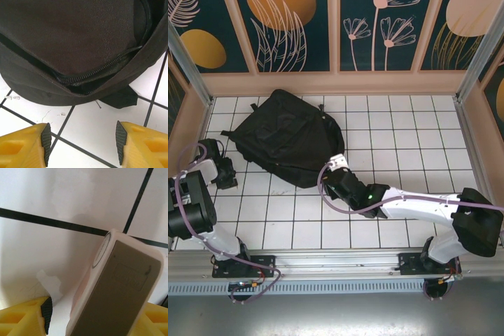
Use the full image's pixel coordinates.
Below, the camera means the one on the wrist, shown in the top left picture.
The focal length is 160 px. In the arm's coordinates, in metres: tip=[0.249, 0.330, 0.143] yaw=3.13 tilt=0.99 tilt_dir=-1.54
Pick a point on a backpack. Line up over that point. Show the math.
Backpack: pixel (71, 20)
Going straight down, the gripper lands at: (89, 150)
Offset right in the picture ≈ -0.012 m
Offset up in the picture ≈ 0.123 m
Picture right, in the arm's axes = (cos(yaw), sin(yaw)) = (cos(3.13), sin(3.13)) = (-1.000, 0.012)
Picture up, in the arm's axes = (-sin(yaw), cos(yaw)) = (-0.012, -1.000)
Move = offset right × picture right + offset up × picture up = -0.012 × (-1.000, 0.012) + 0.123 × (-0.012, -1.000) = (0.011, -0.123) m
Goal = tip + move = (0.249, 0.330) + (0.011, -0.123) = (0.260, 0.207) m
Length of the move = √(0.011² + (-0.123)²) = 0.123 m
Lined up before the move (within 0.02 m)? 0.123 ≥ 0.02, so no
